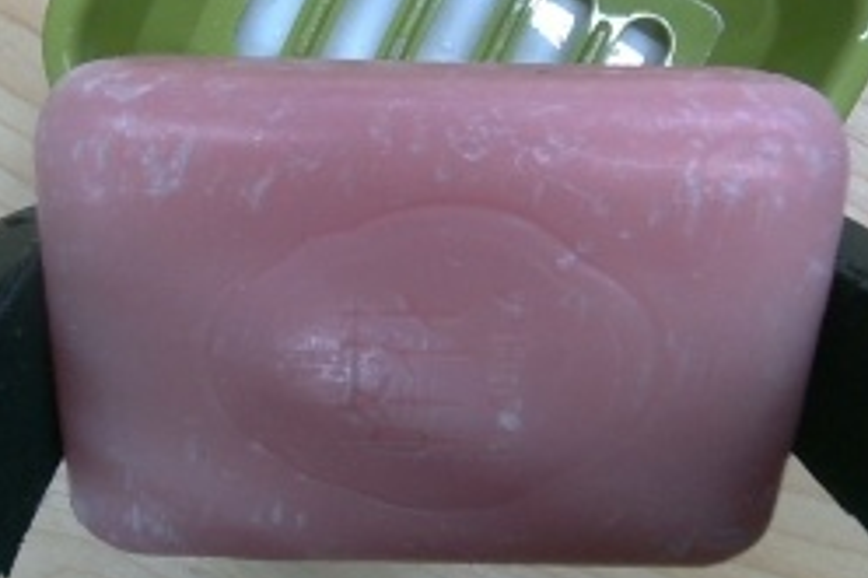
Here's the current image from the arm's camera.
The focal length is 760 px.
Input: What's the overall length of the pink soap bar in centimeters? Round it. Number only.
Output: 7
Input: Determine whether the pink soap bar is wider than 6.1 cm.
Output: No.
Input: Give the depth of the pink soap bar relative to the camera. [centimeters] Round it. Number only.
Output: 7
